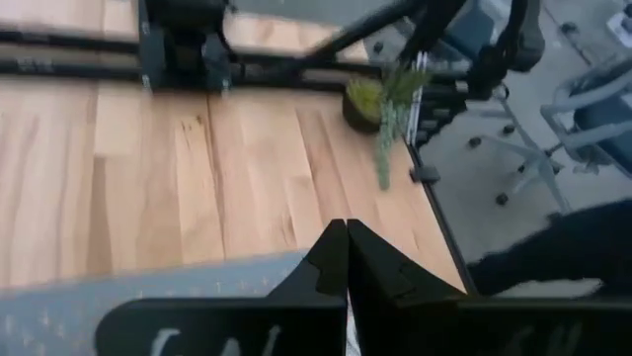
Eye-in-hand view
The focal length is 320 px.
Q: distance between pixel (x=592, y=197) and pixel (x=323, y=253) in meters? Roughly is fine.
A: Approximately 2.7 m.
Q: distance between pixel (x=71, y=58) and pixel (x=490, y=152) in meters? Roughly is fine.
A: Approximately 2.1 m.
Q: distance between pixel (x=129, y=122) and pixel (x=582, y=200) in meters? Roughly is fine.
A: Approximately 2.5 m.
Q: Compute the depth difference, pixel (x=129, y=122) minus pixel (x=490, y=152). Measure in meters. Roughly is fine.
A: Approximately -1.6 m.
